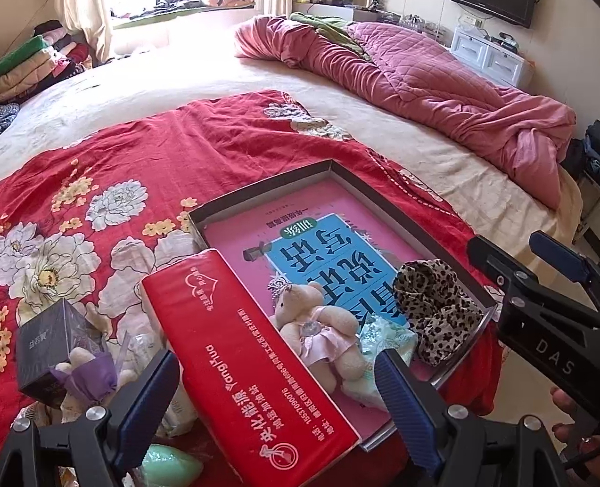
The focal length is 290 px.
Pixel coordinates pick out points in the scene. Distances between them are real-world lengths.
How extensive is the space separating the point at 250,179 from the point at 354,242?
0.174 m

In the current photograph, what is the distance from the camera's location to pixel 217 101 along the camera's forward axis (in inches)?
24.15

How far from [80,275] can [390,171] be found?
1.532 ft

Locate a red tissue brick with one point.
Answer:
[244, 364]

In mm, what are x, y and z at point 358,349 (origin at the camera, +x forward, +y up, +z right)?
(218, -84, 48)

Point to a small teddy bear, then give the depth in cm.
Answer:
[315,327], 22.7 cm

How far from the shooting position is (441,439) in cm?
6.1

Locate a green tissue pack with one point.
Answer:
[379, 345]

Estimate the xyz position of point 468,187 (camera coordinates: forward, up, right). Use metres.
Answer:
(0.480, 0.114, 0.321)

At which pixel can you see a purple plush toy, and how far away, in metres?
(86, 377), 0.154 metres

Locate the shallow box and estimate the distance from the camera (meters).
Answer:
(373,196), 0.380 meters

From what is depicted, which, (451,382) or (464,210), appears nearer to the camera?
(451,382)

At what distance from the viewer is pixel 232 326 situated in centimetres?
17.7

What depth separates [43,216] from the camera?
344mm

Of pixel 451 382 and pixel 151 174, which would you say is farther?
pixel 151 174

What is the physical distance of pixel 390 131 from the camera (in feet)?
1.949

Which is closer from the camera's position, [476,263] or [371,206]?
[476,263]

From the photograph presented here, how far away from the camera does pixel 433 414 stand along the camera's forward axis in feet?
0.228

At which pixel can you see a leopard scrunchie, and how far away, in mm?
[437,308], 263 mm

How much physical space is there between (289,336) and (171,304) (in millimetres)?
95

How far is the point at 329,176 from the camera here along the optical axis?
424 millimetres

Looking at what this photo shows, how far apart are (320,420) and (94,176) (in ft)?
1.690

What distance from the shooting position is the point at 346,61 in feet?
2.460
